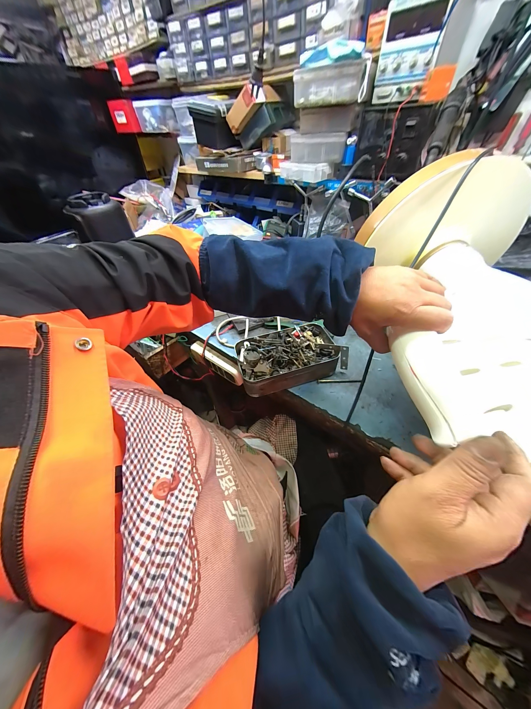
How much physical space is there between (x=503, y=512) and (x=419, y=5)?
873mm

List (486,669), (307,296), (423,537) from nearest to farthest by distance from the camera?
(423,537), (307,296), (486,669)

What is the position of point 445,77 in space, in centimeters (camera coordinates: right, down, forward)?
(37.0, -56.8, 45.7)

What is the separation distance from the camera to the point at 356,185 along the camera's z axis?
0.64 meters

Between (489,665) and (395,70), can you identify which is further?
(489,665)

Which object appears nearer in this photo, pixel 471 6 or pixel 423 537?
pixel 423 537

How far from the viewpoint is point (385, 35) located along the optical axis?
51.1 cm

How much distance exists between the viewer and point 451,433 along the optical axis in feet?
0.70

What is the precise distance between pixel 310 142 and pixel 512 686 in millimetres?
1670

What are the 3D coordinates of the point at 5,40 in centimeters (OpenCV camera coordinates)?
(-124.6, -150.3, 106.7)

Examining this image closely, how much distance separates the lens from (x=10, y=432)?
12.6 centimetres

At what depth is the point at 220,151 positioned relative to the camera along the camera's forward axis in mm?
853

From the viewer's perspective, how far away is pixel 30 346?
0.499 ft

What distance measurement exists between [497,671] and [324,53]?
1.74m

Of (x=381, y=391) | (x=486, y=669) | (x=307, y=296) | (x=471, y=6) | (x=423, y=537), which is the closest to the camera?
(x=423, y=537)

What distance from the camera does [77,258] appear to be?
0.720 feet

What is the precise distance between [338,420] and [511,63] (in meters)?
0.86

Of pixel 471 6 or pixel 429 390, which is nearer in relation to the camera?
pixel 429 390

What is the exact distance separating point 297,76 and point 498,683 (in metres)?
1.74

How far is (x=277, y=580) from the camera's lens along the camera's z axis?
283 mm

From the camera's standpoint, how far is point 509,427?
21.4 cm

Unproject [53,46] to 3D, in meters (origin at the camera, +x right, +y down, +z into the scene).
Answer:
(-1.163, -1.686, 1.219)

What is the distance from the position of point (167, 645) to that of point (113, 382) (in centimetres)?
20.1
